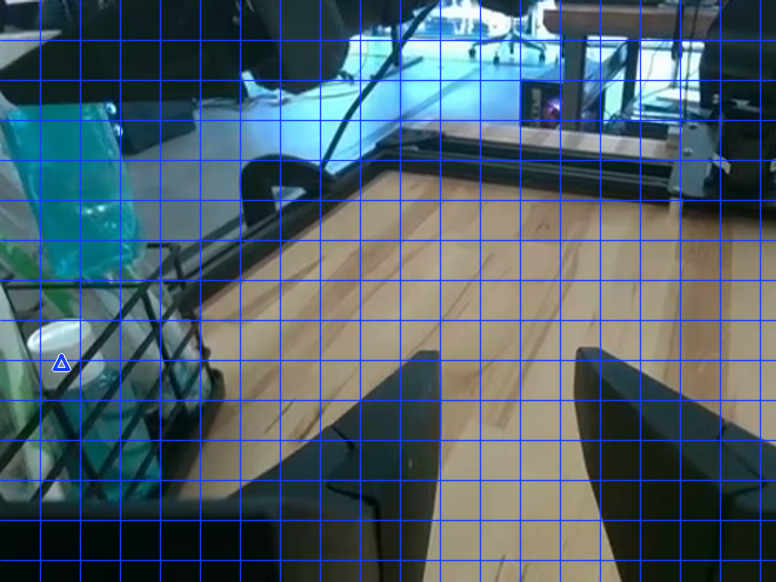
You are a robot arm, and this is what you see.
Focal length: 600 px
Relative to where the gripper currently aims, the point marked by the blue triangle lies 16.3 centimetres to the left and 6.0 centimetres down.
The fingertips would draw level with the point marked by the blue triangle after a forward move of 10.2 centimetres.
